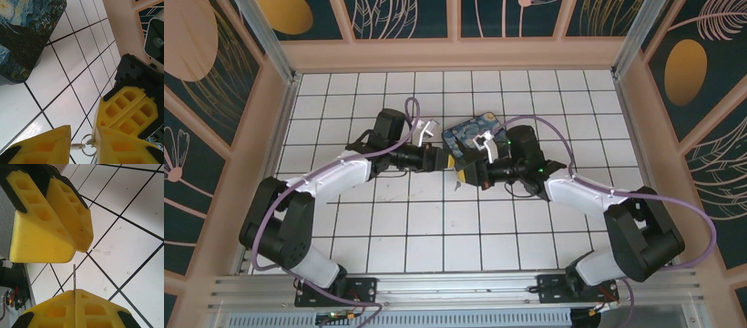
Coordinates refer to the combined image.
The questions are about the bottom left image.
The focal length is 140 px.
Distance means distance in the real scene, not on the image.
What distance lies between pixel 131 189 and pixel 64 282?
244mm

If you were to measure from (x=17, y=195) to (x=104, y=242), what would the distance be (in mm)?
219

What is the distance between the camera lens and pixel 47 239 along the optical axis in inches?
2.92

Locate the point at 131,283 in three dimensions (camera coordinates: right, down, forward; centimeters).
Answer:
(7.6, 5.7, 21.1)

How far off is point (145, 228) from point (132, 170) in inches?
5.74

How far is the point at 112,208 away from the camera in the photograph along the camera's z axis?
293 mm

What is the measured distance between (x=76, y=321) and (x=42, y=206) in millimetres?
64

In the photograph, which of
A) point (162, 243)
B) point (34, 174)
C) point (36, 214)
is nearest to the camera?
point (36, 214)

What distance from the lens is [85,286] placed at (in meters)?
0.265

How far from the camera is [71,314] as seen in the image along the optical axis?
0.060m

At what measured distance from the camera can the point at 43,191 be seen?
11.2 centimetres

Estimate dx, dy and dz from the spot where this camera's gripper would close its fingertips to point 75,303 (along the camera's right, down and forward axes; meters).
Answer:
(0.002, -0.005, -0.023)

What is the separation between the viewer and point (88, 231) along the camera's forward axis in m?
0.098

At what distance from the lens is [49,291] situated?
33.2 cm

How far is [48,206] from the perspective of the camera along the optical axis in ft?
0.271

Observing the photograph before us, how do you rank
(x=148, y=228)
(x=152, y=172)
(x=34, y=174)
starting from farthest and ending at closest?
(x=152, y=172)
(x=148, y=228)
(x=34, y=174)

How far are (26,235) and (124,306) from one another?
19.0 cm

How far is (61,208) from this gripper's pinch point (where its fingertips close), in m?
0.067

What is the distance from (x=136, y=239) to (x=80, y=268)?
12.7 centimetres

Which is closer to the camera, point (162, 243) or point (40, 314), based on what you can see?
point (40, 314)

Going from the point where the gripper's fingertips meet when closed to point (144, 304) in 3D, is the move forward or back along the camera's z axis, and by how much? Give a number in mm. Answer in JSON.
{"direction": "forward", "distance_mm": 97}

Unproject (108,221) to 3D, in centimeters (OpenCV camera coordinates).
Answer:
(5.5, -5.0, 28.7)

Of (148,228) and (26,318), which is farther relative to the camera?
(148,228)

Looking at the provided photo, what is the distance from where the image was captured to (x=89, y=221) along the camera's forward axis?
10.6cm

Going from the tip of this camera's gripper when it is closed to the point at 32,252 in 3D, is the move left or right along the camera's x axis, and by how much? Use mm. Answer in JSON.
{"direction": "left", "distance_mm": 24}

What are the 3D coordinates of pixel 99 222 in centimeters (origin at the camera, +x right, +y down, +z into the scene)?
(3.8, -5.2, 30.4)

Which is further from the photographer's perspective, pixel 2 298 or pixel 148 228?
pixel 2 298
